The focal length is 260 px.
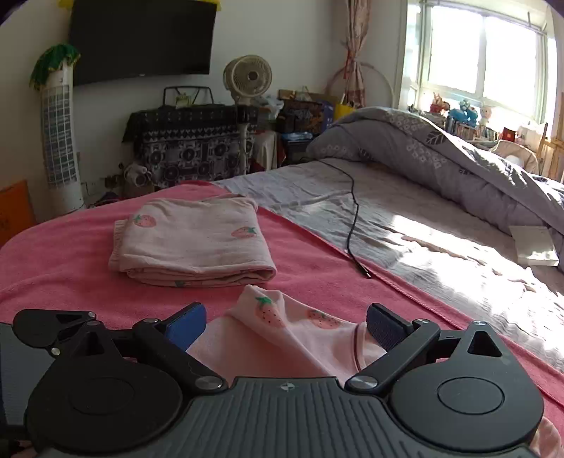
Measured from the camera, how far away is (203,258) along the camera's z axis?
30.2cm

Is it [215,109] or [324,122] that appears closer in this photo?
[215,109]

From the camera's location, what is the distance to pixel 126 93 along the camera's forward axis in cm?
109.4

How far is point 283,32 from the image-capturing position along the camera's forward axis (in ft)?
5.427

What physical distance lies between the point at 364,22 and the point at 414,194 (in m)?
2.147

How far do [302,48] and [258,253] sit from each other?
233.9 centimetres

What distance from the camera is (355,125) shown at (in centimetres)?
89.3

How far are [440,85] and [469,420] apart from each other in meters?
3.219

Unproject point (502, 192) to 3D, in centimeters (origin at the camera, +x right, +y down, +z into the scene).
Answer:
(63.6, -14.8, 57.9)

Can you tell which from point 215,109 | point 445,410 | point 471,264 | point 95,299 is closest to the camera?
point 445,410

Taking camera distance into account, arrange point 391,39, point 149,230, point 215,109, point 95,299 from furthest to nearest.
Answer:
point 391,39 > point 215,109 > point 149,230 > point 95,299

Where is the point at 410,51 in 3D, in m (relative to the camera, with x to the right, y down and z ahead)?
(1.176, -1.837, 1.827)

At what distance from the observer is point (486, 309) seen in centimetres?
31.8

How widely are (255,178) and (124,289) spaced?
0.469 metres

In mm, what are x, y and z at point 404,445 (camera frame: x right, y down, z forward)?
(22, 38, 35)

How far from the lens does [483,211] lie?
24.47 inches

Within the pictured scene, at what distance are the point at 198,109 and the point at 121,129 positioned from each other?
46.7 centimetres

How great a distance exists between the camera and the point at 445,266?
1.338 ft

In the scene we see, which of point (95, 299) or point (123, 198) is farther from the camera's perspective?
point (123, 198)

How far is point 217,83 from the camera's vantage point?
59.16 inches

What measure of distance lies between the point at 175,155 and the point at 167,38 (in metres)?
0.724

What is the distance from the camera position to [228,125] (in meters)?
1.424

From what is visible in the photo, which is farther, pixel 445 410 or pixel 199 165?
pixel 199 165
